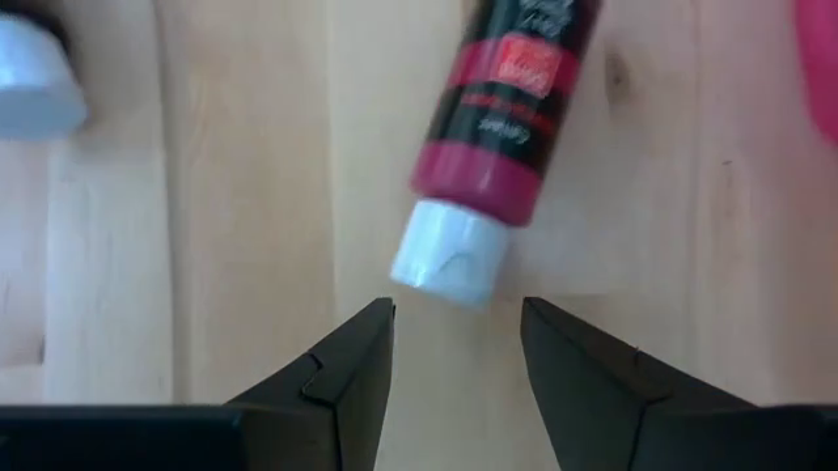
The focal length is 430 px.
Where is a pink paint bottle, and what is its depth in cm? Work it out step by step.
Position in the image: (487, 152)
Opposite edges: (434, 120), (548, 158)
Size in the image = √((548 - 434)² + (158 - 120)²) = 120 px
Real size ≈ 2.9 cm
Depth = focal length × real size / size in the image = 430 × 2.9 / 120 = 10.4 cm
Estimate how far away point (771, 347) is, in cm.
12.6
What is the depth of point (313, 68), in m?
0.134
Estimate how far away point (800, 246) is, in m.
0.129
